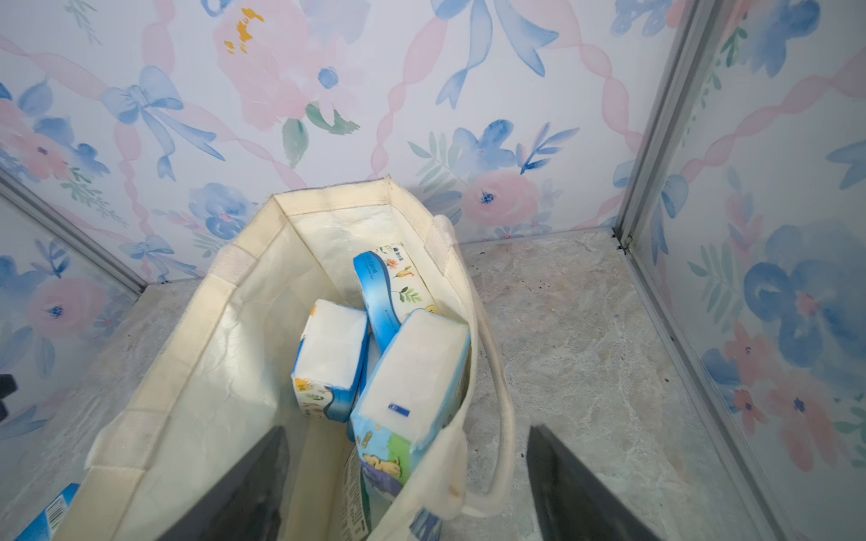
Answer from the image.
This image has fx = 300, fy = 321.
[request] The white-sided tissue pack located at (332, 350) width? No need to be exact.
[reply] 7 centimetres
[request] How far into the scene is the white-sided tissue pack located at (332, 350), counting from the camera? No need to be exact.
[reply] 33 centimetres
